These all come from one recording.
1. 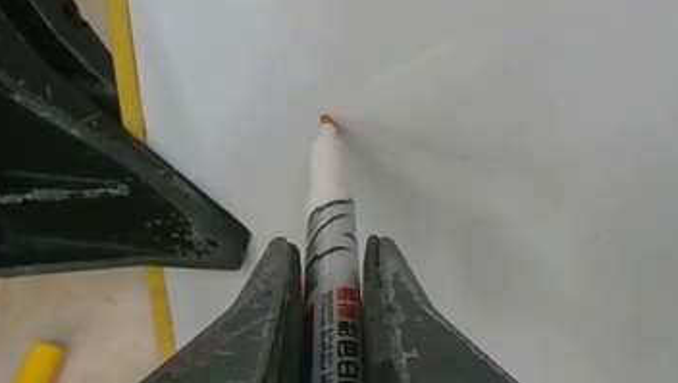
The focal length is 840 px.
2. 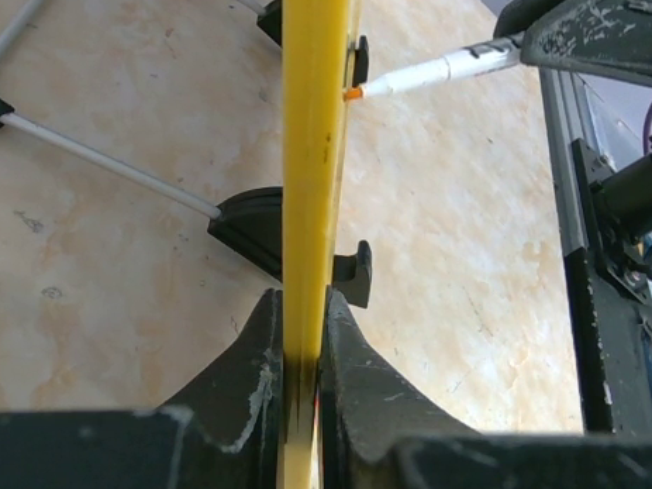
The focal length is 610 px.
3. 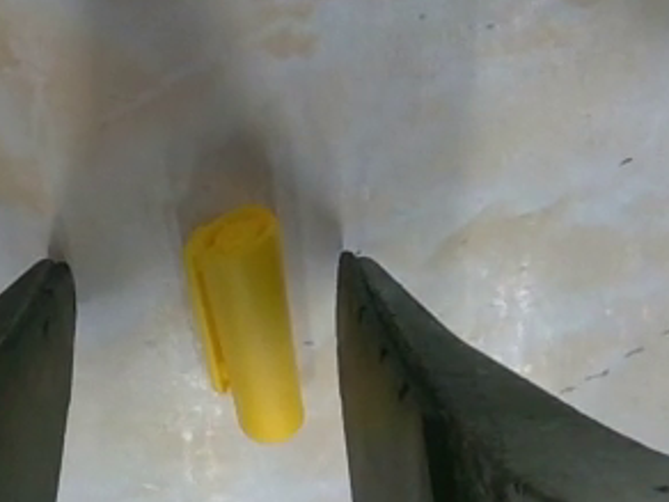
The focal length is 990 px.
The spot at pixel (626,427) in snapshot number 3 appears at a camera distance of 19 centimetres.
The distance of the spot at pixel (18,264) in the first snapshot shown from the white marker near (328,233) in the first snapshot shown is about 13 centimetres.
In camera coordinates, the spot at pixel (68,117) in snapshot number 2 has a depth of 23 centimetres.
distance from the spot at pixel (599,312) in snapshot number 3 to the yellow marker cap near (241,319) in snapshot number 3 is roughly 6 centimetres
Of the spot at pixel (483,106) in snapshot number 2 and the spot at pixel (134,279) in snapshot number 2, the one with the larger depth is the spot at pixel (483,106) in snapshot number 2.
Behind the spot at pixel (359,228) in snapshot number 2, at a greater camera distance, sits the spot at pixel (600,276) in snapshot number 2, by 18 centimetres.
